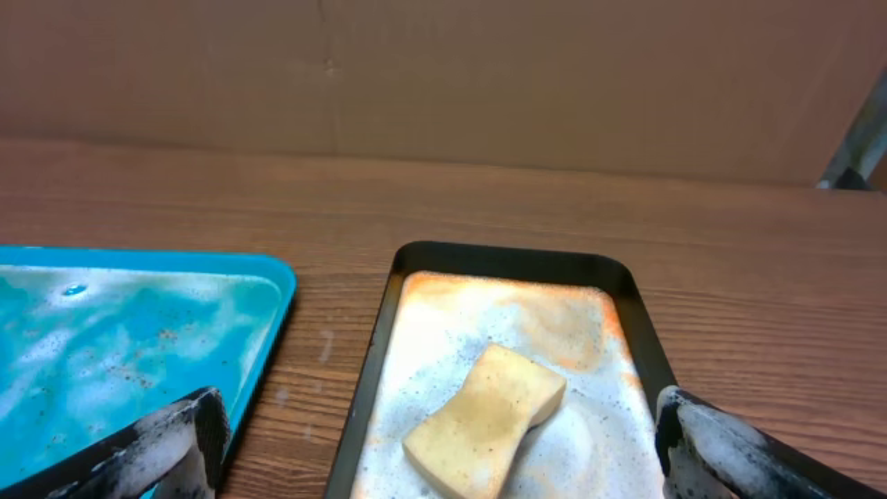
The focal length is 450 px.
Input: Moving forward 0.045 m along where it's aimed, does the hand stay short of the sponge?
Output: yes
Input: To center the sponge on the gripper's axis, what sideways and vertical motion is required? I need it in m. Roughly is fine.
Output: 0.01 m right, then 0.12 m down
